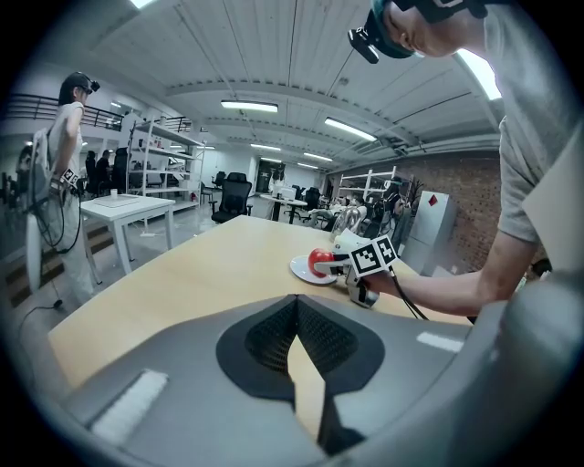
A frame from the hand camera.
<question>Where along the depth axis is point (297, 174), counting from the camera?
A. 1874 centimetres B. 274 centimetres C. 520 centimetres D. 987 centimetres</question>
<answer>C</answer>
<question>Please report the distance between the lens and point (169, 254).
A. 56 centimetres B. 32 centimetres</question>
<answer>B</answer>
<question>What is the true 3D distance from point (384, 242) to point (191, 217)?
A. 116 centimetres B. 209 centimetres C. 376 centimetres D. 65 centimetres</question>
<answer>C</answer>
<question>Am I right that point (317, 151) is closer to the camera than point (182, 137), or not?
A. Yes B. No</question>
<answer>B</answer>
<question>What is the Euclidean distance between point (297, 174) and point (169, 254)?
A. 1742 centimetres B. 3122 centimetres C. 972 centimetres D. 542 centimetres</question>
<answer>D</answer>
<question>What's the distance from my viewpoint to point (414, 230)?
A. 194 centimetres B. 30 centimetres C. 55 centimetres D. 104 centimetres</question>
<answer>A</answer>
